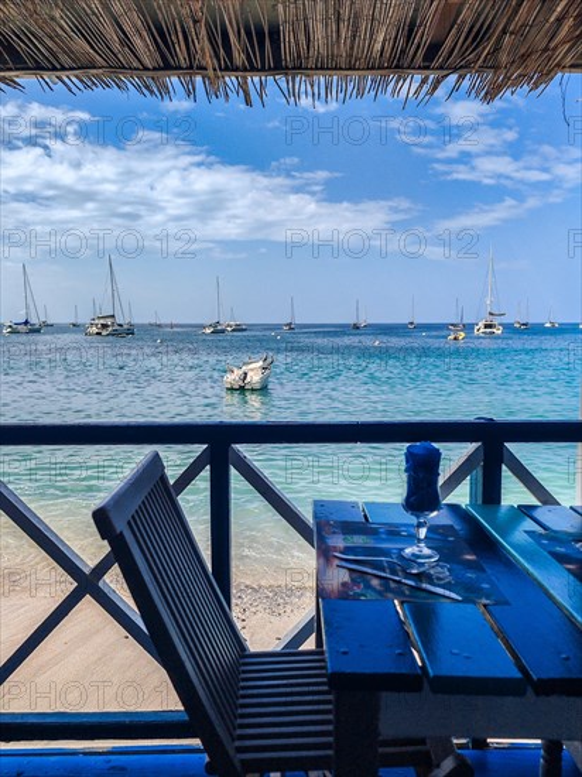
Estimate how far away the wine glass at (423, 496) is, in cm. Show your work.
Edges: (423, 442), (419, 564)
True size ≈ 27.5 cm
Size in the image = √((423 − 419)² + (564 − 442)²) = 122 px
Focal length ≈ 590 px
Depth = focal length × true size ÷ size in the image = 590 × 27.5 ÷ 122 = 133.0 cm
